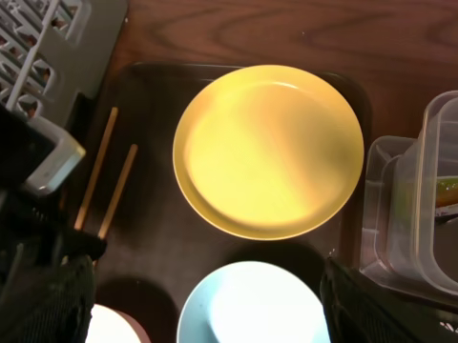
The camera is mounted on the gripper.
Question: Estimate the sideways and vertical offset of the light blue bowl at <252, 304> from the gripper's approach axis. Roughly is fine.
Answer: To center the light blue bowl at <252, 304> on the tool axis, the gripper moves 43 mm right and 156 mm down.

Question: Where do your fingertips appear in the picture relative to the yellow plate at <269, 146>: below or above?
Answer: In the picture, the fingertips are below the yellow plate at <269, 146>.

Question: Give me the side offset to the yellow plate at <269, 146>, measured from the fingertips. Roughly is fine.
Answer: Centering the tool tip on the yellow plate at <269, 146> calls for a sideways translation of 66 mm right.

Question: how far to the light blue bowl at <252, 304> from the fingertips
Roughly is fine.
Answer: The distance separating the light blue bowl at <252, 304> from the fingertips is 208 mm.

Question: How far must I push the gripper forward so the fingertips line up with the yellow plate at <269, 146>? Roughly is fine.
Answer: Looking down the gripper's axis, the fingertips are behind the yellow plate at <269, 146> by 233 mm.

